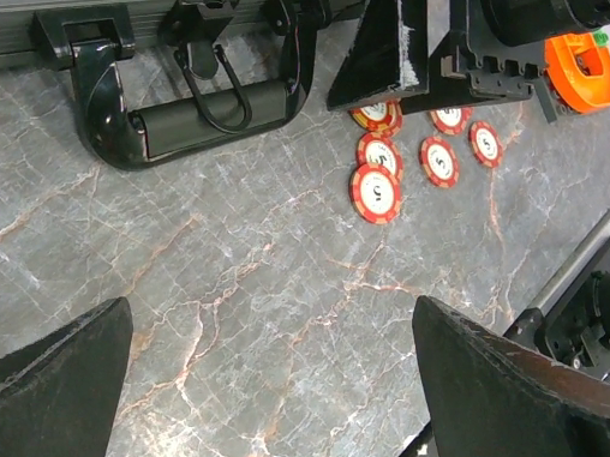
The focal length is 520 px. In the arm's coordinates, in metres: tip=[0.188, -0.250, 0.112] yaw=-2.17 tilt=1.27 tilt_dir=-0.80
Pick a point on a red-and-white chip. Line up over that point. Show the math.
Red-and-white chip: at (374, 184)
Going straight down, the gripper lands at: (149, 351)
Gap right in the picture ≈ 0.136 m
Gap up in the picture ≈ 0.113 m
Picture right, in the arm's axes = (cos(yaw), sin(yaw)) = (cos(-2.17), sin(-2.17)) = (-0.564, -0.826)
Picture up, in the arm's axes = (-sin(yaw), cos(yaw)) = (0.826, -0.564)
Move = gap right · picture right + gap up · picture up = 0.136 · (-0.564, -0.826) + 0.113 · (0.826, -0.564) = (0.017, -0.176) m
Goal = tip + move = (0.188, -0.250) + (0.017, -0.176) = (0.205, -0.426) m
Length of the move = √(0.017² + (-0.176)²) = 0.177 m
Lined up to begin with (within 0.02 m)? 0.177 ≥ 0.02, so no
